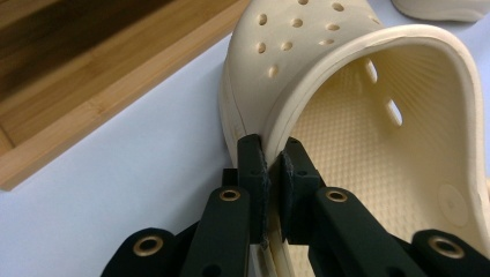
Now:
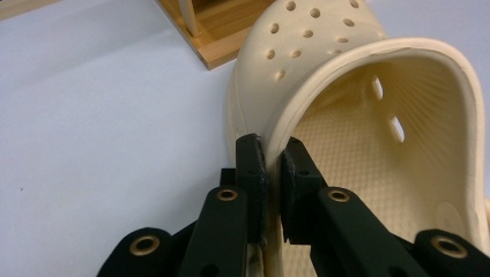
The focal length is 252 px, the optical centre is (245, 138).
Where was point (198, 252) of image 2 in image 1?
on the gripper
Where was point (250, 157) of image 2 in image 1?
on the gripper
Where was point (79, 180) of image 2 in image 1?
out of view
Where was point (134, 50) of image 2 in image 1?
out of view
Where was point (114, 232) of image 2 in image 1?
out of view
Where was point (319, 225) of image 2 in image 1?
on the gripper
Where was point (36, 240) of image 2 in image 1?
out of view
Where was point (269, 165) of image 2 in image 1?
moved
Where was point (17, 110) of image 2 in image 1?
out of view
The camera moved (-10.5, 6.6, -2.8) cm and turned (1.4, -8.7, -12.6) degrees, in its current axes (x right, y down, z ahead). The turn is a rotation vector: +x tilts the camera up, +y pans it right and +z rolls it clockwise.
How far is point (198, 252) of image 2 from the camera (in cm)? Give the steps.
In image 1: it moves with the camera, so can't triangulate
Estimated depth ≈ 5.2 cm
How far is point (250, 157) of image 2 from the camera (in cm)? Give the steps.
In image 1: it moves with the camera, so can't triangulate
Estimated depth ≈ 8.8 cm
